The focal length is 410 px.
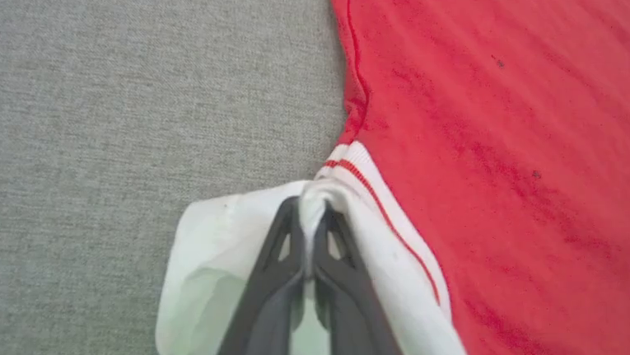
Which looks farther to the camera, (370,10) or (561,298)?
(370,10)

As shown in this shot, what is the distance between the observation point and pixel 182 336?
118mm

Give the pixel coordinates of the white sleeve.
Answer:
[212,269]

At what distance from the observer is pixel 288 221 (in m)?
0.092

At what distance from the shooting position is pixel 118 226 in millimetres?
125

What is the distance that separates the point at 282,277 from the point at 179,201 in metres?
0.071

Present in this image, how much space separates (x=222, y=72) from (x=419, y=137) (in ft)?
0.275

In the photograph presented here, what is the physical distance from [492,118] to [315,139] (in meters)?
0.082

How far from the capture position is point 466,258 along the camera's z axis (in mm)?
152

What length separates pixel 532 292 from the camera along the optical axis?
15.5 centimetres

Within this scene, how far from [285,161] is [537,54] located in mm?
149

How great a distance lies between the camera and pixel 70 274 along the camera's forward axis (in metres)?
0.117

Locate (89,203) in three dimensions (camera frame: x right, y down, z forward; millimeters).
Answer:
(-73, 8, 125)

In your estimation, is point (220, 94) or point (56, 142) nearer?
point (56, 142)

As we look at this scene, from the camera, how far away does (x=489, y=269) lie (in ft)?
0.502

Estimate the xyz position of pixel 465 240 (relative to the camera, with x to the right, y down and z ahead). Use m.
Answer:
(0.058, 0.024, 0.155)

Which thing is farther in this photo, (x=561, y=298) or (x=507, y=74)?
(x=507, y=74)

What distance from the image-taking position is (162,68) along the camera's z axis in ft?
0.489
